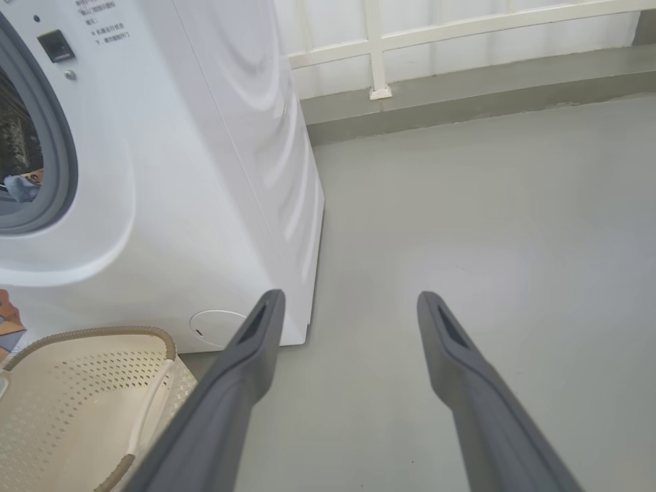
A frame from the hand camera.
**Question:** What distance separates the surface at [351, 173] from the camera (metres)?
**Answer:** ~0.857 metres

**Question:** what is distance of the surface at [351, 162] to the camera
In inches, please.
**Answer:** ~35.1 inches

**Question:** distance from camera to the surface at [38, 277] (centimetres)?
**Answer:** ~45.5 centimetres

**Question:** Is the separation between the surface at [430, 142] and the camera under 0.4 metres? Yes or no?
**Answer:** No

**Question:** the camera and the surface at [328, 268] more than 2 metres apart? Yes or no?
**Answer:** No

